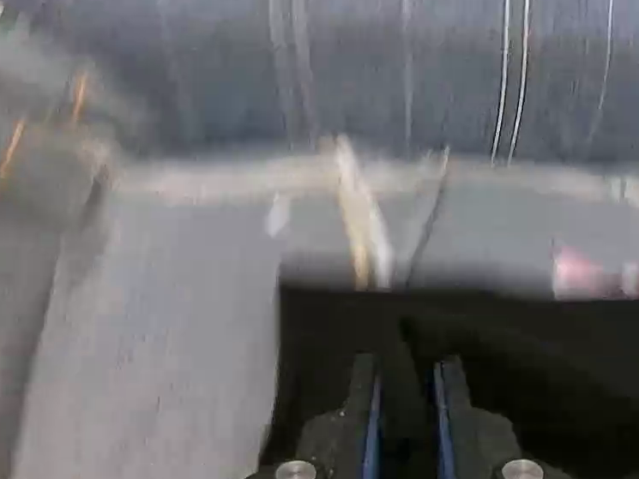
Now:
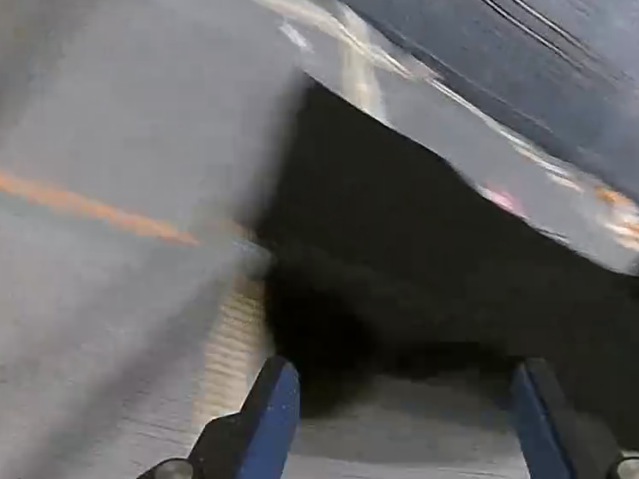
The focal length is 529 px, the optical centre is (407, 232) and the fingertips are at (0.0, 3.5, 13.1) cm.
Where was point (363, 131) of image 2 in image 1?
[368, 305]
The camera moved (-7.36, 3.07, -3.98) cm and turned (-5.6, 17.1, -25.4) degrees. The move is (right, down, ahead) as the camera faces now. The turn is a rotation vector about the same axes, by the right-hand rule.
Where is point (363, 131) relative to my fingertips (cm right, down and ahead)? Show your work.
Same point in image 1: (368, 305)
Lens distortion: small
Without the rotation = (368, 305) rotated by (5.6, -17.1, 25.4) degrees = (188, 196)
Parallax in x = 188 - 363 = -175 px
Pixels from centre = 188 - 407 = -219 px
Depth = (focal length * move right - pixels from centre * move ahead) / parallax = (529 * (-7.36) - (-219) * (-3.98)) / (-175) = (-3893.44 - 871.62) / (-175) = -4765.06 / (-175) = 27.2 cm
Right of the camera = (x - centre x) * depth / focal length = (363 - 407) * 27.2 / 529 = -2.3 cm
Down from the camera = (y - centre y) * depth / focal length = (131 - 232) * 27.2 / 529 = -5.2 cm
From the fingertips = (right, down, depth) - fingertips = (-2.3, -5.2, 27.2) - (0.0, 3.5, 13.1) = (-2.3, -8.7, 14.1) cm
Would the fingertips close on that exact spot? no
